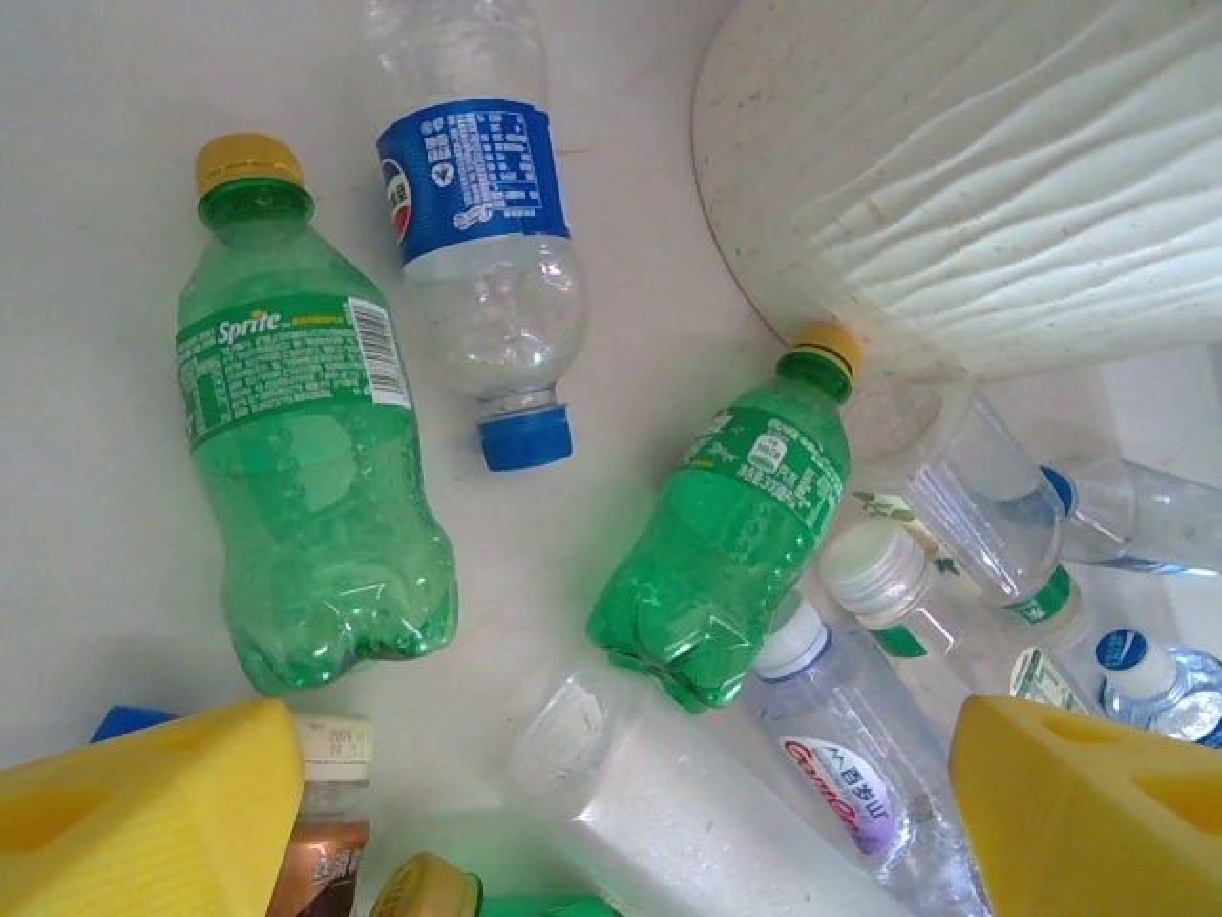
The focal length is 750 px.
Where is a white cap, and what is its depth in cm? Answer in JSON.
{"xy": [337, 744], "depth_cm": 20.7}
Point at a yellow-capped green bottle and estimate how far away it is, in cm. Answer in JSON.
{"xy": [302, 434], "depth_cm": 18.9}
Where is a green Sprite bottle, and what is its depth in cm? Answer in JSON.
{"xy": [745, 511], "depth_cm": 25.3}
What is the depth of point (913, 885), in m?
0.282
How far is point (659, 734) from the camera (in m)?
0.228
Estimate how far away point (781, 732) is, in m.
0.273
